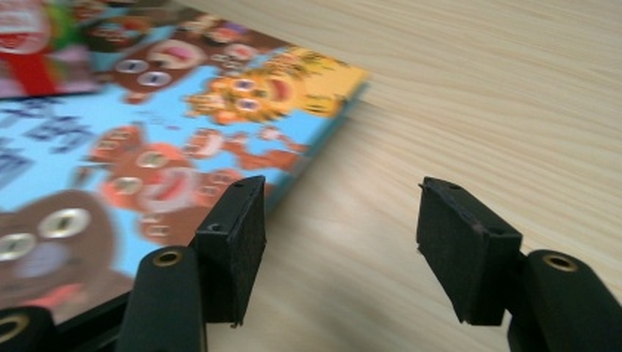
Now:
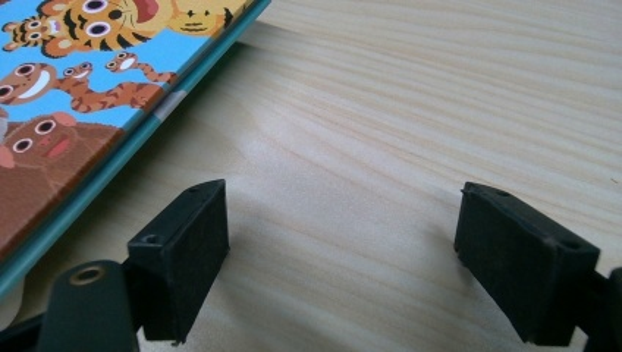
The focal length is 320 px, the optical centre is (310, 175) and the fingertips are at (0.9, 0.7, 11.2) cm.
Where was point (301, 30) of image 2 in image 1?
[385, 106]
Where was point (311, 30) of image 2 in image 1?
[393, 107]
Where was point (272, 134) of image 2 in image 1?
[362, 193]
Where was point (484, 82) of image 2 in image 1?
[537, 166]
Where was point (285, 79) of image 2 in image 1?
[372, 148]
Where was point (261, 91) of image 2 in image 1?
[354, 156]
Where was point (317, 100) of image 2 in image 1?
[398, 168]
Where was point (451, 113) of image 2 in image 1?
[508, 190]
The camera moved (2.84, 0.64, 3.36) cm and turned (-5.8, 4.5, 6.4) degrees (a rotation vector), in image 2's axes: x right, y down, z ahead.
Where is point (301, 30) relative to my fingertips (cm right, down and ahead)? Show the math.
Match in image 1: (385, 106)
Lens distortion: small
With the camera's turn undone = (385, 106) rotated by (5.8, -4.5, -6.4) degrees = (351, 66)
Shift in x = 351 - 301 = 50 px
Pixels from centre = 351 - 310 = 41 px
Depth = (focal length · move right - pixels from centre · move ahead) / shift = (320 · 2.84 - 41 · 3.36) / 50 = (908.8 - 137.76) / 50 = 771.04 / 50 = 15.4 cm
Right of the camera = (x - centre x) · depth / focal length = (301 - 310) · 15.4 / 320 = -0.4 cm
Down from the camera = (y - centre y) · depth / focal length = (30 - 175) · 15.4 / 320 = -7.0 cm
From the fingertips = (right, down, depth) - fingertips = (-0.4, -7.0, 15.4) - (0.9, 0.7, 11.2) = (-1.3, -7.7, 4.2) cm
Between the fingers? no
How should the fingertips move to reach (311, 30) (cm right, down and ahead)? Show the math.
Match in image 1: (393, 107)
Lens distortion: small
With the camera's turn undone = (393, 107) rotated by (5.8, -4.5, -6.4) degrees = (359, 66)
Shift in x = 359 - 311 = 48 px
Pixels from centre = 359 - 310 = 49 px
Depth = (focal length · move right - pixels from centre · move ahead) / shift = (320 · 2.84 - 49 · 3.36) / 48 = (908.8 - 164.64) / 48 = 744.16 / 48 = 15.5 cm
Right of the camera = (x - centre x) · depth / focal length = (311 - 310) · 15.5 / 320 = 0.0 cm
Down from the camera = (y - centre y) · depth / focal length = (30 - 175) · 15.5 / 320 = -7.0 cm
From the fingertips = (right, down, depth) - fingertips = (0.0, -7.0, 15.5) - (0.9, 0.7, 11.2) = (-0.9, -7.7, 4.3) cm
Between the fingers? no
